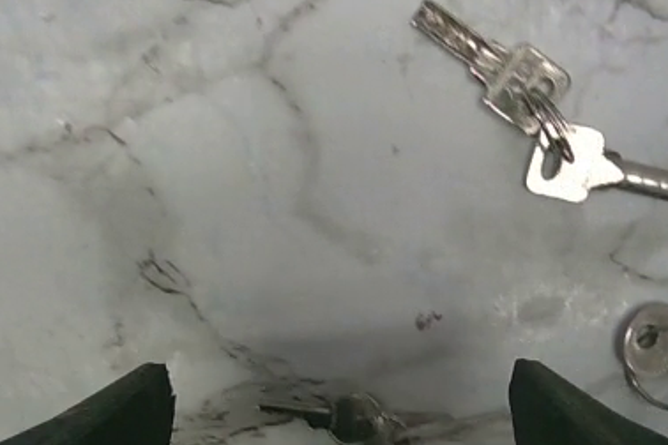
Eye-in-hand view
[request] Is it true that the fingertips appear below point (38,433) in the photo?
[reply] No.
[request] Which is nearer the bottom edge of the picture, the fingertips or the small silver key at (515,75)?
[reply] The fingertips are closer to the bottom edge than the small silver key at (515,75).
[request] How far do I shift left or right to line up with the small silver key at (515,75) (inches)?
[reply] Something like 1.7 inches right.
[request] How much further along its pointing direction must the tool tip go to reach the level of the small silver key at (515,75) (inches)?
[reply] The small silver key at (515,75): 2.7 inches.
